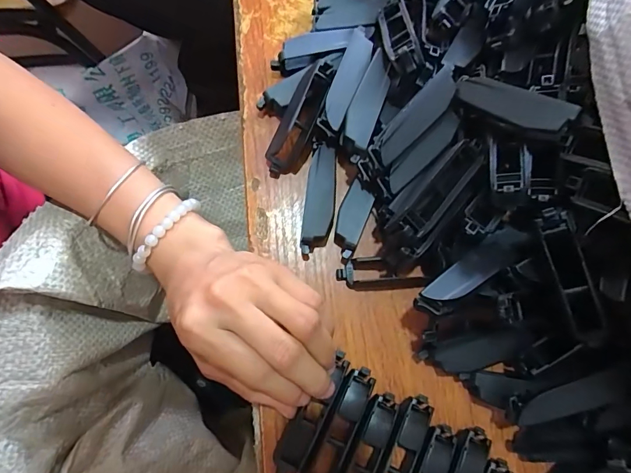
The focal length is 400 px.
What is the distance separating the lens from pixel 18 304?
0.896ft

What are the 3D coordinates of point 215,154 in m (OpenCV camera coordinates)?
(-0.098, -0.081, 0.391)

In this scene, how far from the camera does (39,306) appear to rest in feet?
0.93

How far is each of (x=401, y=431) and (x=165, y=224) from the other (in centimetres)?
19.2

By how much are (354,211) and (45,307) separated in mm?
234

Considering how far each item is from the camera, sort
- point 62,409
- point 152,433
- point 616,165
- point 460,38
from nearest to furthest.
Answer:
point 616,165, point 460,38, point 62,409, point 152,433

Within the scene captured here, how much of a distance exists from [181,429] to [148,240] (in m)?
0.22

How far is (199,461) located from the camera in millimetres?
368

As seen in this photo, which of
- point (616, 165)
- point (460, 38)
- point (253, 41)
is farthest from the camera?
point (253, 41)

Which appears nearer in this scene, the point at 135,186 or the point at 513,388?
the point at 513,388

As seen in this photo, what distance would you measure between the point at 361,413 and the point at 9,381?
0.24 metres

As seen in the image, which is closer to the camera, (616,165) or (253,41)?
(616,165)

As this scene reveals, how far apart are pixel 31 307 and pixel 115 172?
0.12 meters

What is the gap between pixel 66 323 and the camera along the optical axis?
304 millimetres

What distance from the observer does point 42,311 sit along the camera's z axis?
28.6 cm

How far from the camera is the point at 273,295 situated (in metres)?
0.21

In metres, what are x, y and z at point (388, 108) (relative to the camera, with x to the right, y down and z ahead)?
(0.049, -0.085, 0.263)

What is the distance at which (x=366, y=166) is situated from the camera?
241mm

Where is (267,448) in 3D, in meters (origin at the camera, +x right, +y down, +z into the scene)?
(-0.028, 0.126, 0.236)

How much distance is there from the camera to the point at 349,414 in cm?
22.8

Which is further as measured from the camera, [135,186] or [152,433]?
[152,433]

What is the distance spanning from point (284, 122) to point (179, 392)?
1.023 ft

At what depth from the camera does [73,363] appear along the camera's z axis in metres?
0.30
